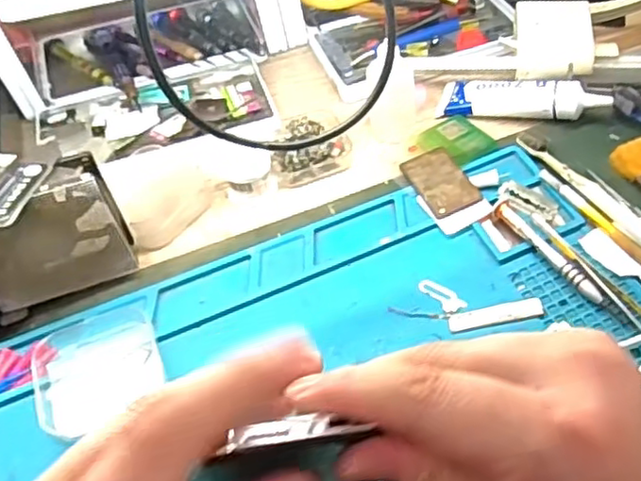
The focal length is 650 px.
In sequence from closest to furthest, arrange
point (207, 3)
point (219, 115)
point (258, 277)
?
1. point (258, 277)
2. point (219, 115)
3. point (207, 3)

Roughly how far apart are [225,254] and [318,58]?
8.68 inches

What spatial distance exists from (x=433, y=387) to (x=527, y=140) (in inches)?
12.90

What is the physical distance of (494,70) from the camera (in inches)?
19.79

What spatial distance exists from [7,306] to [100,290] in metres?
0.05

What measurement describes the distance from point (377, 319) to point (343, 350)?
2.8 centimetres

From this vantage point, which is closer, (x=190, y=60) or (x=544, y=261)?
(x=544, y=261)

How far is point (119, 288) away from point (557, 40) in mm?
361

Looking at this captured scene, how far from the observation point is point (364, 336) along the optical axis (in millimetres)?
397

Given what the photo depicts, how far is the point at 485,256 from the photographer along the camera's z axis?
0.41m

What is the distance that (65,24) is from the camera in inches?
24.77

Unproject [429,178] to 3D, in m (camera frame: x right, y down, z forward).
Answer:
(0.080, -0.045, 0.456)

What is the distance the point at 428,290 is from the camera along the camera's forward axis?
1.334 feet

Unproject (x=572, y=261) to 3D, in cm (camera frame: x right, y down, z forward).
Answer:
(16.1, 1.3, 39.1)

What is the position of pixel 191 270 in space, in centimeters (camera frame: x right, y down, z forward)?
(-7.8, 1.7, 44.8)

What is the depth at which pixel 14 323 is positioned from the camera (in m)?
0.44

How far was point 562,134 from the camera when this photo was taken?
47.4 cm

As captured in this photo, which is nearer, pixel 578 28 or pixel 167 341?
pixel 167 341

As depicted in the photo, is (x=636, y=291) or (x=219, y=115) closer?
(x=636, y=291)

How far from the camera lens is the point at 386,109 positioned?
1.668 ft

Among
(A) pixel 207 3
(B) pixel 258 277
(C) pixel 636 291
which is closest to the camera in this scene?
(C) pixel 636 291

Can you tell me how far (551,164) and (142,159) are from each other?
0.966 feet

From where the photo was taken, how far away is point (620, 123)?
0.48m
